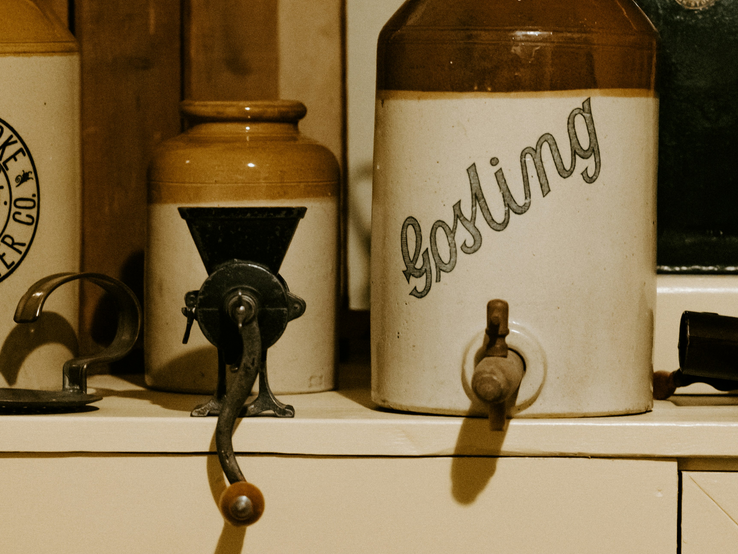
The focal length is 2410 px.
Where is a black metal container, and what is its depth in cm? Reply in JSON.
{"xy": [735, 66], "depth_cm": 179.0}
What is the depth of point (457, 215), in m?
1.573
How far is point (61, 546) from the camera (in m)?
1.577
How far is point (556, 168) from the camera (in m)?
1.561
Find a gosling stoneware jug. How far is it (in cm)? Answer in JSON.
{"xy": [513, 174], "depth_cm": 156.1}
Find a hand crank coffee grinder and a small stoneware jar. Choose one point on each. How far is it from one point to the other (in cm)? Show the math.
Hand crank coffee grinder: at (241, 325), depth ~ 157.0 cm
Small stoneware jar: at (242, 180), depth ~ 167.3 cm
Difference across the image ~ 9.6 cm
Depth difference = 167.3 - 157.0 = 10.3 cm
Total distance = sqrt(difference across the image**2 + depth difference**2) = sqrt(9.6**2 + 10.3**2) = 14.1 cm
